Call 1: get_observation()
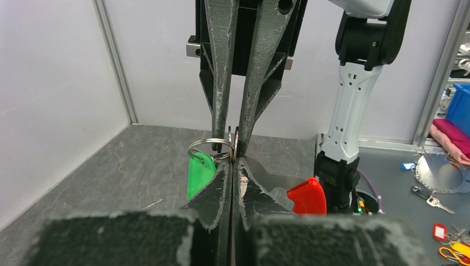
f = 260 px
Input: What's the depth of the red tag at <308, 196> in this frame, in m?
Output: About 0.165 m.
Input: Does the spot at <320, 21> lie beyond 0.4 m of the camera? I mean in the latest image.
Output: Yes.
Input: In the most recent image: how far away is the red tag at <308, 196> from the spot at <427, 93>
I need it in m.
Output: About 0.765 m.
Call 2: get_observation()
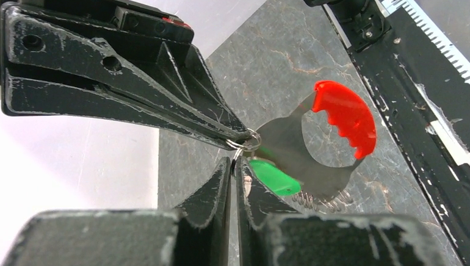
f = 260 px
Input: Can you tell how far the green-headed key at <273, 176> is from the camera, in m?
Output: About 0.168 m.
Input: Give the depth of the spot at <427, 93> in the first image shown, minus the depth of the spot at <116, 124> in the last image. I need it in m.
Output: -0.205 m.
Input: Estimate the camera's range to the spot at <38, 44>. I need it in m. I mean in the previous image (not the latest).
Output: About 0.698 m.
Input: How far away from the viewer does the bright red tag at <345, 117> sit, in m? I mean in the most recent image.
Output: About 0.194 m.
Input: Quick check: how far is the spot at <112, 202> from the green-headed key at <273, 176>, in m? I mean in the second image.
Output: About 0.768 m.
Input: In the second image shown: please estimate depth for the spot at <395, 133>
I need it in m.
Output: About 0.410 m.
